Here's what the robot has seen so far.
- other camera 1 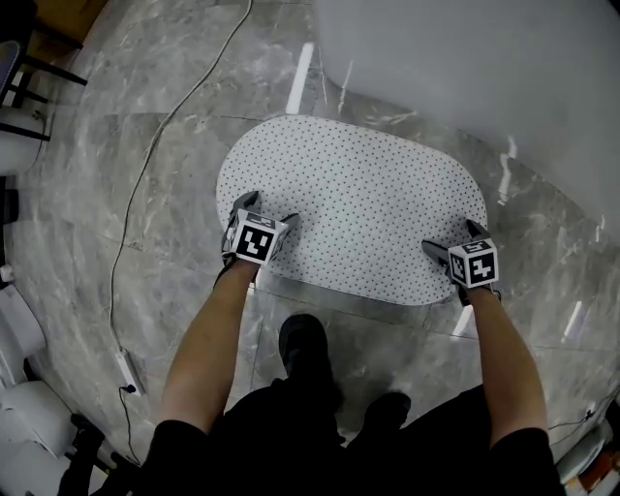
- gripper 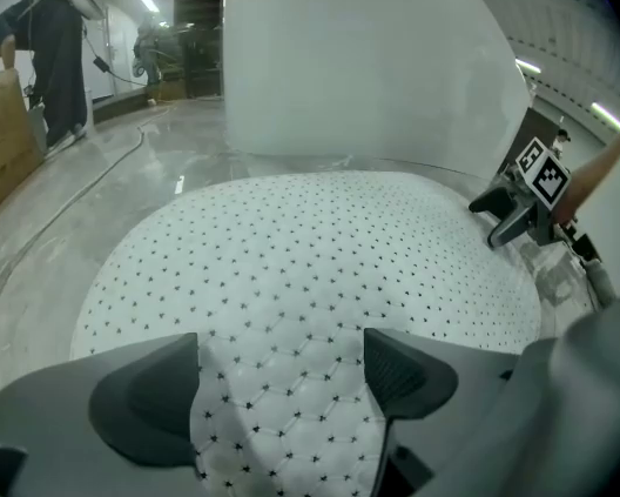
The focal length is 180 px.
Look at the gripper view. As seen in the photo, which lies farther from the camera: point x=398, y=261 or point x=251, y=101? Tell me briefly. Point x=251, y=101, it's more distant.
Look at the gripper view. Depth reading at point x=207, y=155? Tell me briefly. Roughly 27.9 centimeters.
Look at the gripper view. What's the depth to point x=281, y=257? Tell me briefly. The depth is 14.8 centimeters.
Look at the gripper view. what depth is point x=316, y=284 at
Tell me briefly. I'd estimate 13.8 centimeters.
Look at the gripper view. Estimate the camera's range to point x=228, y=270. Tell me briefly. Maybe 13.0 centimeters.
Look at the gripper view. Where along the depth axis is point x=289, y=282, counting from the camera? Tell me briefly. 13.4 centimeters from the camera.
